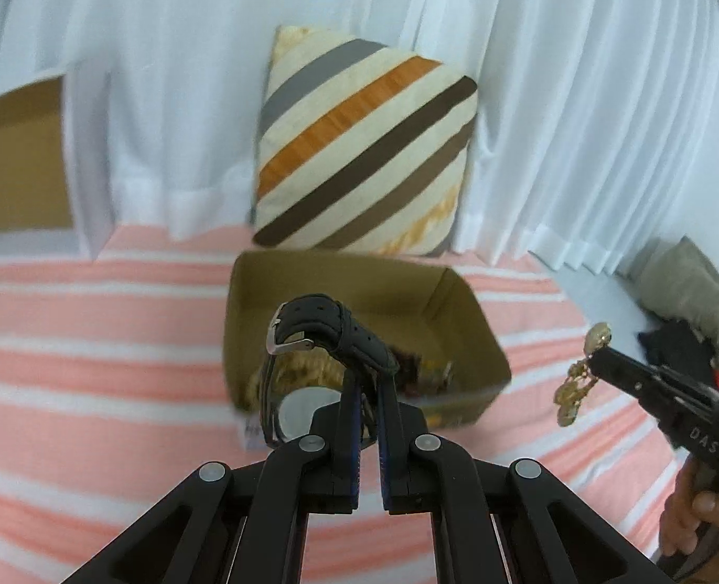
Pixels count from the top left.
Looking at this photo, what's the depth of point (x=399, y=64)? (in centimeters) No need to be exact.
Point (x=399, y=64) sits about 43 cm away.
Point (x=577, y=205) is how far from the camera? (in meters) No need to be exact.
Its depth is about 0.71 m.
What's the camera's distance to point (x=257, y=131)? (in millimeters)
Approximately 465 mm.
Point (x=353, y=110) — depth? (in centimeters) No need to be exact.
44 cm or so.
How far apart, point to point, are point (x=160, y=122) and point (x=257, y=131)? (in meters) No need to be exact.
About 0.17 m.
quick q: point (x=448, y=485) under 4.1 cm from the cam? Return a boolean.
false
